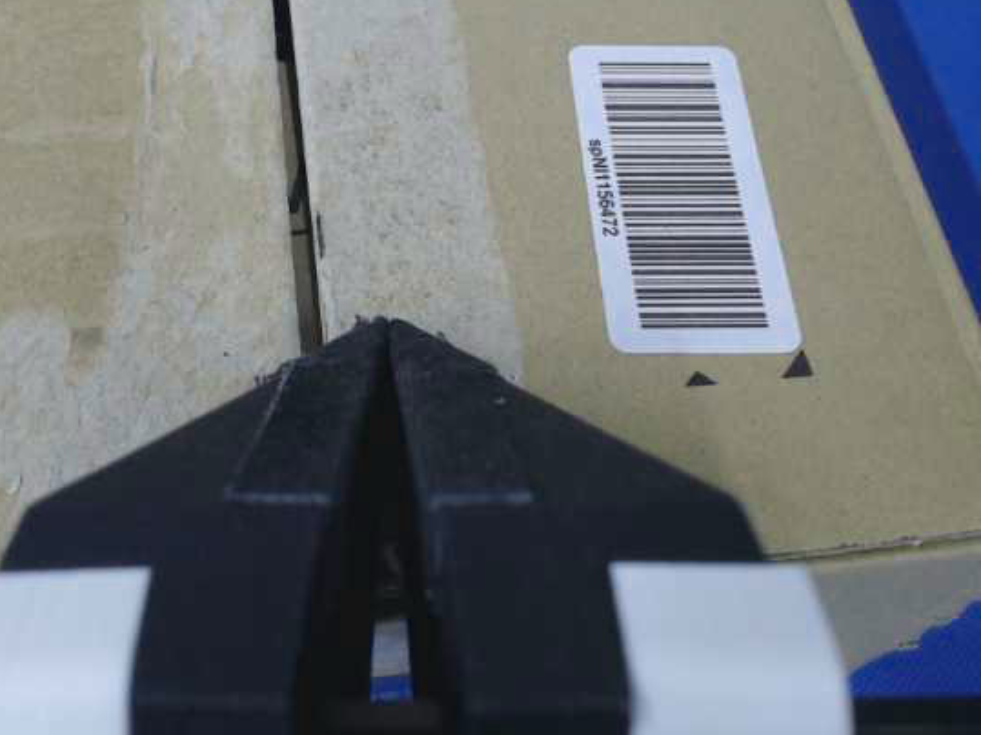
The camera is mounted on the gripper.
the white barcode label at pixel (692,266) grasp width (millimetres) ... 27
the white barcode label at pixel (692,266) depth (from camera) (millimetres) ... 169
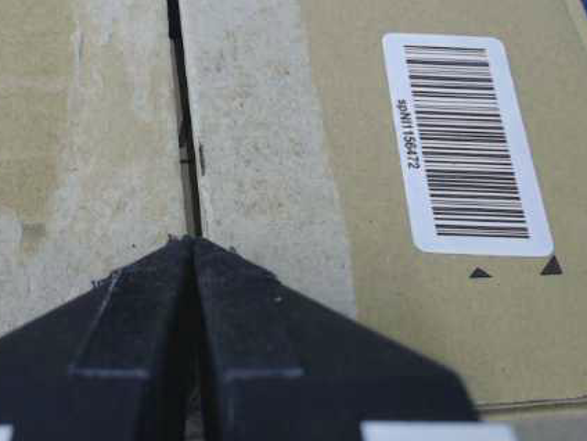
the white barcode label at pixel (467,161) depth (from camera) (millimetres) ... 179
